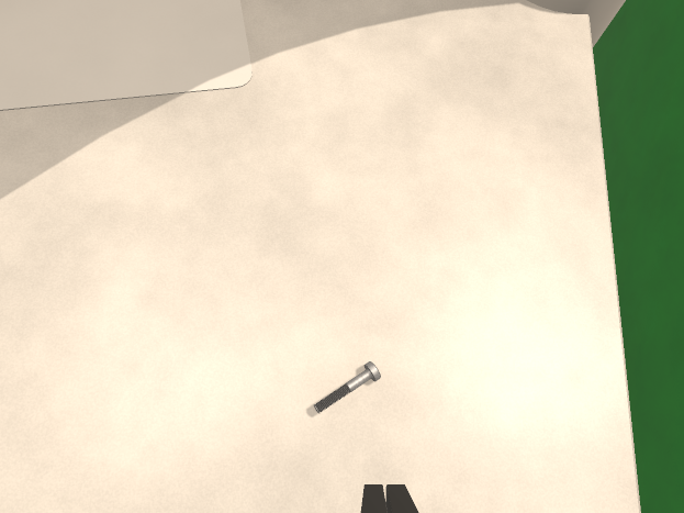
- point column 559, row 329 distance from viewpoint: 227 mm
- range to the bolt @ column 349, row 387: 204 mm
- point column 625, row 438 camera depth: 212 mm
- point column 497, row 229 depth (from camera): 242 mm
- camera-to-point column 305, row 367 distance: 211 mm
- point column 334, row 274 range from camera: 227 mm
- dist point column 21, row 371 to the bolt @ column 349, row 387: 120 mm
